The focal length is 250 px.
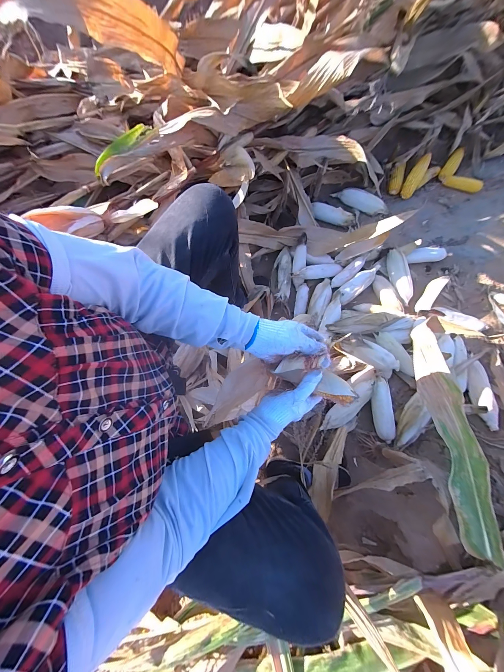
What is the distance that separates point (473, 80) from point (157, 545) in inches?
65.21

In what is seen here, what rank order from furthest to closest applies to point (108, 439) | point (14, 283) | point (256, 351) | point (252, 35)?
point (252, 35), point (256, 351), point (108, 439), point (14, 283)

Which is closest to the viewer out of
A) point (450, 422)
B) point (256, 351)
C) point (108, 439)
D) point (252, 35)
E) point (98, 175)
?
point (108, 439)

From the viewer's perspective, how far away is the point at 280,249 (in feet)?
3.205

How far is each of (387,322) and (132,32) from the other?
925mm

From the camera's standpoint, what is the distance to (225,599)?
1.025 feet

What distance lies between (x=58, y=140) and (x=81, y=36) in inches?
22.14

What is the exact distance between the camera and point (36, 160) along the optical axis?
0.716 metres

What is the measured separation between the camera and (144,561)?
0.253m

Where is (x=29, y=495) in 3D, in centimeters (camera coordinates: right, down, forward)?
(-15.7, 11.3, 17.8)

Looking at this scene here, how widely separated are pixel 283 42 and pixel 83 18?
60.6 cm

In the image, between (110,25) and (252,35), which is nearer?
(110,25)

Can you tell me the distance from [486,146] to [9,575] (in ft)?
5.930

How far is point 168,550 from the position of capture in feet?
0.924

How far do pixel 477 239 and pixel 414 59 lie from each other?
0.696 metres

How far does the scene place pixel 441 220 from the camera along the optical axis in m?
1.052

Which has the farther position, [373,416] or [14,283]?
[373,416]

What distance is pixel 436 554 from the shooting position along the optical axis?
625 mm

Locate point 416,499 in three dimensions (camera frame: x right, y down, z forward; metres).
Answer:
(0.443, 0.441, 0.684)

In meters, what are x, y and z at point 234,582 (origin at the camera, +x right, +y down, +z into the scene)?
(-0.022, 0.303, 0.312)

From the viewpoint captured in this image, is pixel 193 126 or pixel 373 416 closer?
pixel 193 126

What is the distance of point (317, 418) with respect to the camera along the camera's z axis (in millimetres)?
825

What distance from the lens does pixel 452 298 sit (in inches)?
37.45
